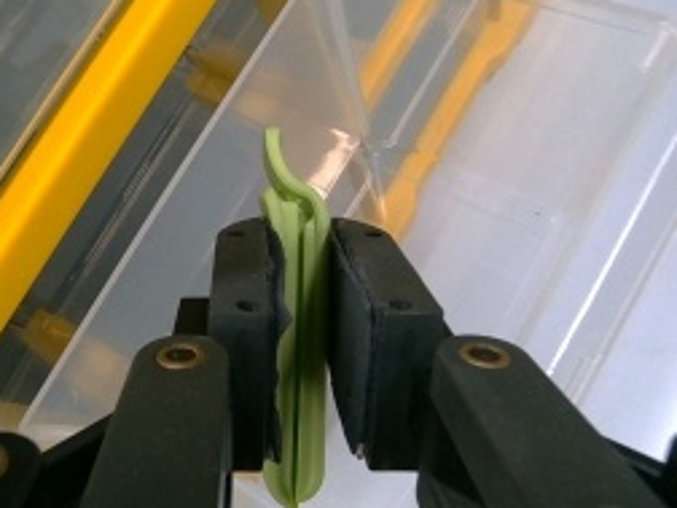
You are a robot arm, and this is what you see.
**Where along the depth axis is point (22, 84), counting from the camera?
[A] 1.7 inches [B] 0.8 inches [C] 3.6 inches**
C

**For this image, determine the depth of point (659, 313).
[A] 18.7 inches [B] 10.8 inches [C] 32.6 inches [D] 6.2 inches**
B

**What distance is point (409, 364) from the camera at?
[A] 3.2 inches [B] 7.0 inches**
A

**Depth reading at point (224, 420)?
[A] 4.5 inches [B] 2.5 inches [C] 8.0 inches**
B

